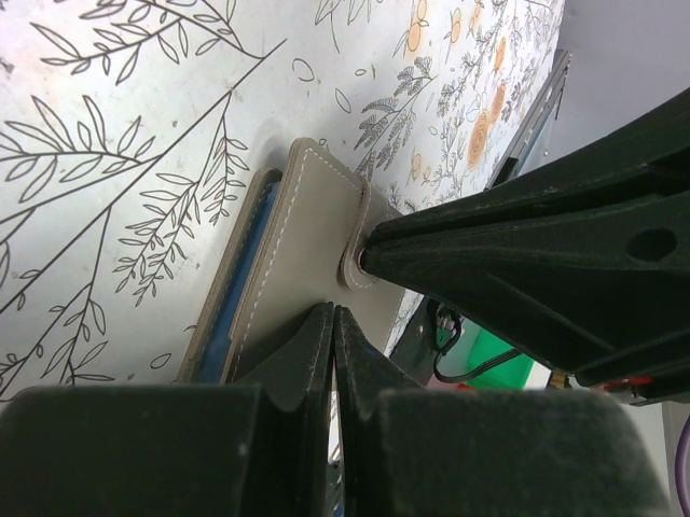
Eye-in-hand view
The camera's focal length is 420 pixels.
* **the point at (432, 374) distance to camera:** 42cm
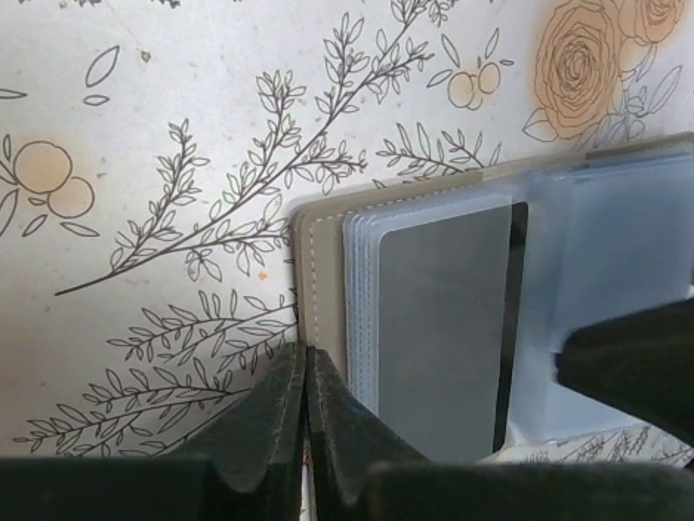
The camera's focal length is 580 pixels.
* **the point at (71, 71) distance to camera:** 10cm
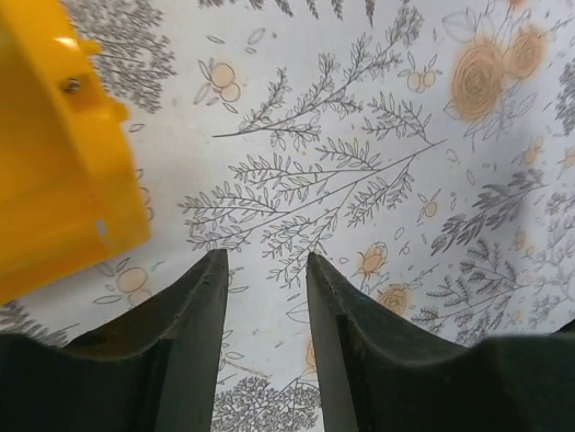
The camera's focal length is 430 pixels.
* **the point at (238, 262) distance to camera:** 21cm
